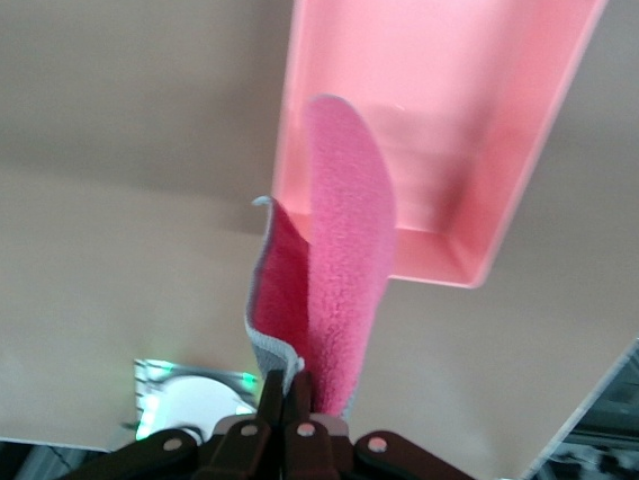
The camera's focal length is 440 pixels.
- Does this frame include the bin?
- yes
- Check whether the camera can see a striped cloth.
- no
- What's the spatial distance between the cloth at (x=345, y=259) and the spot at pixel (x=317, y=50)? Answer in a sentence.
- Measured in 3D, the distance from the cloth at (x=345, y=259) to the spot at pixel (x=317, y=50) is 35.2 cm.
